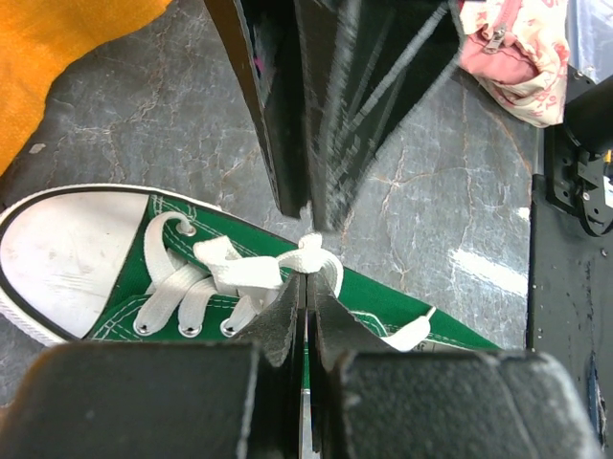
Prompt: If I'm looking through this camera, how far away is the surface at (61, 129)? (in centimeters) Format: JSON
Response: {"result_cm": 21.3}

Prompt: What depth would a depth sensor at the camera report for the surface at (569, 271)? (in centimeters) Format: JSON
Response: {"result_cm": 32.9}

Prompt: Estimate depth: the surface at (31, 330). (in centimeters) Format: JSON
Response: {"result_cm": 15.4}

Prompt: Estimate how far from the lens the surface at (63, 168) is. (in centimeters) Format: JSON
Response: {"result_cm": 20.6}

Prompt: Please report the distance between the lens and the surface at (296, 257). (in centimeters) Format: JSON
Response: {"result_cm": 13.8}

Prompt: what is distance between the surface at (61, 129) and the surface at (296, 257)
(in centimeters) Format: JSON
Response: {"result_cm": 17.1}

